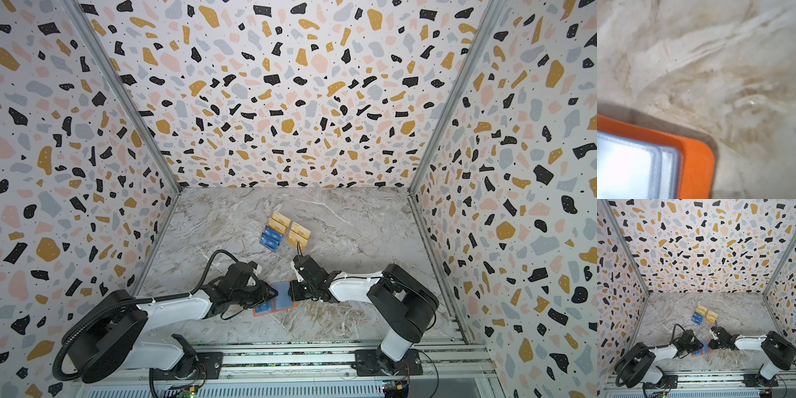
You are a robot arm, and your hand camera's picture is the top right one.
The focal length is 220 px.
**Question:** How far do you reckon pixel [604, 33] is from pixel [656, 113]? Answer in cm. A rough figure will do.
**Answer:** 5 cm

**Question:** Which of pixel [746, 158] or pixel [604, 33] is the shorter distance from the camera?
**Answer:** Pixel [746, 158]

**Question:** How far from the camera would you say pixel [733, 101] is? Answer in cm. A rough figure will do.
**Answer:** 9 cm

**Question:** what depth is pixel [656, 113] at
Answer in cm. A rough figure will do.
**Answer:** 10 cm

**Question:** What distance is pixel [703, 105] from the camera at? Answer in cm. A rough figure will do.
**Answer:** 9 cm

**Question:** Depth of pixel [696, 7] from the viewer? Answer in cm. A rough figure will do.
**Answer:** 10 cm

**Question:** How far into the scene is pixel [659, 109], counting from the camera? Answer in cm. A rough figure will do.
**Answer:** 10 cm

